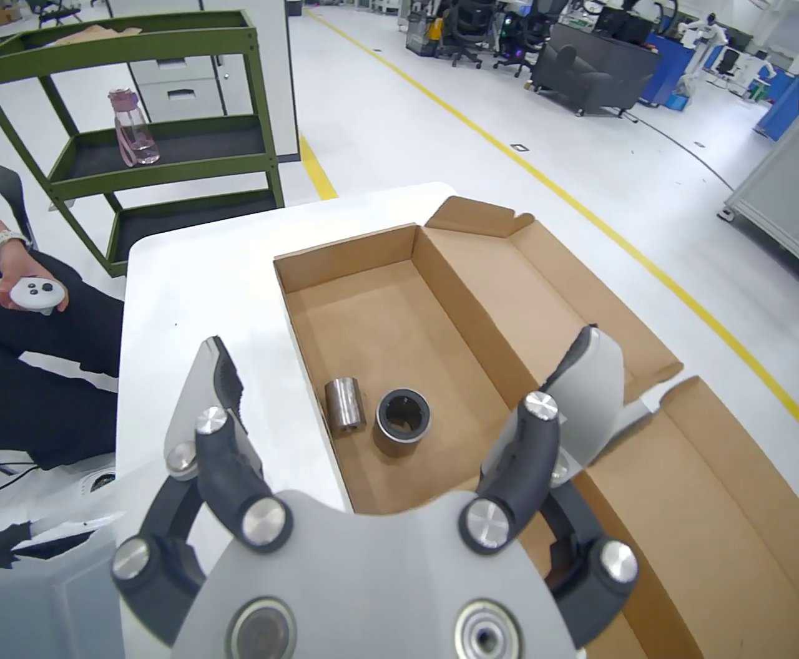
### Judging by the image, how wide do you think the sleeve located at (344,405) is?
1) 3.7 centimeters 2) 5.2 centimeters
1

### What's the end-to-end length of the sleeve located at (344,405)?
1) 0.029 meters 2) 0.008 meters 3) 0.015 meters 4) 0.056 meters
4

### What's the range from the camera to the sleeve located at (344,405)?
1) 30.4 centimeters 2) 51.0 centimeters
1

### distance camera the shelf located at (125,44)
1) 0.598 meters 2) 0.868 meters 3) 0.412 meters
1

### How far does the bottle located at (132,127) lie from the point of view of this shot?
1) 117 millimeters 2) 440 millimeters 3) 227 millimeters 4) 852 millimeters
4

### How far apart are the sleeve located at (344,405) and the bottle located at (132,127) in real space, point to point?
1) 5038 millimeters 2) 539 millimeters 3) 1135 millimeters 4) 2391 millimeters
3

